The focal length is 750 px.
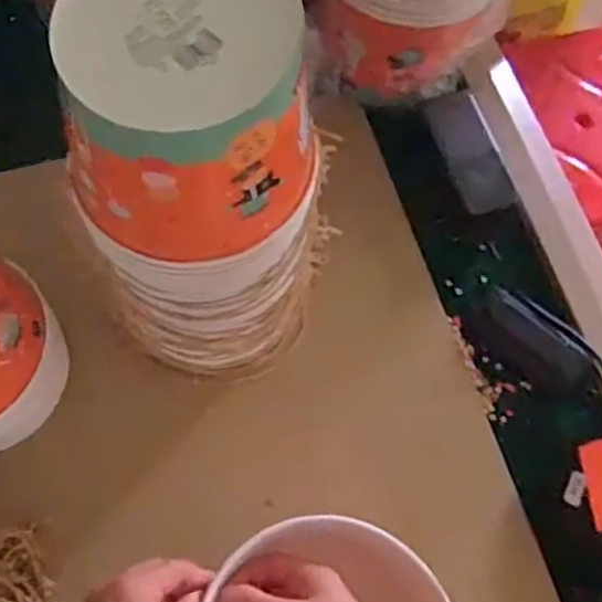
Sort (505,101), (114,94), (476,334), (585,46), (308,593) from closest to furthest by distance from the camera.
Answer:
(114,94)
(308,593)
(476,334)
(505,101)
(585,46)

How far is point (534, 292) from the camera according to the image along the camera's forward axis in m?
0.707

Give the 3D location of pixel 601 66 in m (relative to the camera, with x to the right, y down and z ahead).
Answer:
(0.381, -0.305, 1.021)

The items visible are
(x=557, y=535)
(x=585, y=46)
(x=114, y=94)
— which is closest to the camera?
(x=114, y=94)

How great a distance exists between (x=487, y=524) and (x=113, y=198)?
39.9 cm

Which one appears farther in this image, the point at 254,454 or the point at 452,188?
the point at 452,188

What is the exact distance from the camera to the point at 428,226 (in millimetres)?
740

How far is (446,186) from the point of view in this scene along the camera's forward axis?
2.429ft

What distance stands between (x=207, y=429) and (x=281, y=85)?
380 millimetres

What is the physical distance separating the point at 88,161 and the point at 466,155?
44.2 cm

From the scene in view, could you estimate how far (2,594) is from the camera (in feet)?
1.852

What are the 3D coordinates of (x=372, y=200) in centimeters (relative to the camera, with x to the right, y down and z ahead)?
(6.6, -9.8, 74.0)

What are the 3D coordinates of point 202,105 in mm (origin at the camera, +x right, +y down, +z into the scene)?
(-49, -96, 362)

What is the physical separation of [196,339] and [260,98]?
27.0 centimetres

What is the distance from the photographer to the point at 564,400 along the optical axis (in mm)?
660

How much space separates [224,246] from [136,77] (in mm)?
126

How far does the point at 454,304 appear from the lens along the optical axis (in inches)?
28.32

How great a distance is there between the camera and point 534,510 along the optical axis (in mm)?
640

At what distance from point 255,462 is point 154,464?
90 mm

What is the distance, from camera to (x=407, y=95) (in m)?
0.756

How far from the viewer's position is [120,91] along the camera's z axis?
14.19 inches

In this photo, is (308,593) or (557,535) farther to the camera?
(557,535)

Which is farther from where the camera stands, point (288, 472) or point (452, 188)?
point (452, 188)
